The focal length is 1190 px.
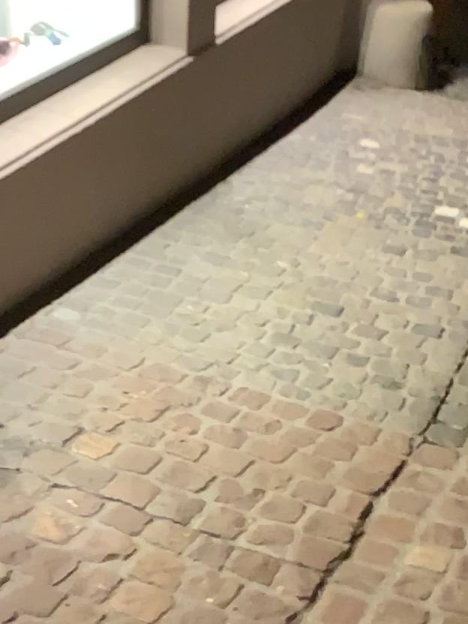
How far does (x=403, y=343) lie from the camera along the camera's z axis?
128 inches

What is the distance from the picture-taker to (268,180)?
456cm

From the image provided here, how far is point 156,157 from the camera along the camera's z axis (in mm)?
4098

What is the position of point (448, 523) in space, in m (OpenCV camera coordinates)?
(0.44, 0.44, 2.42)

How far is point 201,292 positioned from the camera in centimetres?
348

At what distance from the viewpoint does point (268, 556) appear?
7.43 ft

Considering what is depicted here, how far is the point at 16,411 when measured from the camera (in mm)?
2686

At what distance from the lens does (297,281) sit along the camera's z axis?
3620mm

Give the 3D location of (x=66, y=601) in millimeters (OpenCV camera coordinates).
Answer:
(-295, 511, 2065)

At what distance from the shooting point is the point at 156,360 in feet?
9.91

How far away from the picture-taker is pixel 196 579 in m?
2.17
